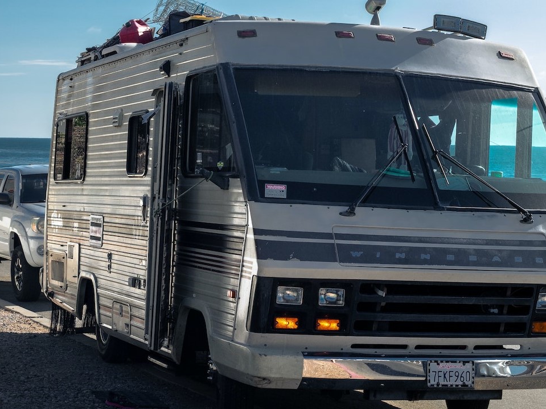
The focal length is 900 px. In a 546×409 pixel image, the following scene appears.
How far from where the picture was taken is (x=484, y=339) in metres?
5.48

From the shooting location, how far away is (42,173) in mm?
13869

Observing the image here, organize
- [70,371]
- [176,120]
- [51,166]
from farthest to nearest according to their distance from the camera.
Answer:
[51,166]
[70,371]
[176,120]

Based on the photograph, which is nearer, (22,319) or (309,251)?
(309,251)

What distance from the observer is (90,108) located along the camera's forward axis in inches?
333

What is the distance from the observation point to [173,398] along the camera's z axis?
705 cm

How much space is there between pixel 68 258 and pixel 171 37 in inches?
116

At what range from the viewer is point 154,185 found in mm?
6533

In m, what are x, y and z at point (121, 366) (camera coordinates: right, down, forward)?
(-1.39, 1.49, 8.29)

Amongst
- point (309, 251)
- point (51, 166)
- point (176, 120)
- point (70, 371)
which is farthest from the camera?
point (51, 166)

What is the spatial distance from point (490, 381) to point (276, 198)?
169 cm

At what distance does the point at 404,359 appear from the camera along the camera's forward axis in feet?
17.1

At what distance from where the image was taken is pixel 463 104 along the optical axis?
6.23 metres

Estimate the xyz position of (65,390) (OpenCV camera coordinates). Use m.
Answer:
(-1.65, 1.48, 7.20)

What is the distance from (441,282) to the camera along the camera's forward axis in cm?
533

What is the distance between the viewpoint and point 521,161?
626cm

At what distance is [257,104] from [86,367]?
11.6 ft

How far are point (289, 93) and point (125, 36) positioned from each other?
323 cm

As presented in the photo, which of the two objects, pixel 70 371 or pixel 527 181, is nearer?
pixel 527 181

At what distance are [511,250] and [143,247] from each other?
2780 millimetres

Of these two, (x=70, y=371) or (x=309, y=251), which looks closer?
(x=309, y=251)

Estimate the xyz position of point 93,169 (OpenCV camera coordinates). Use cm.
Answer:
(-164, -32, 825)

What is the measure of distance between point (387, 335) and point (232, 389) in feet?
3.45
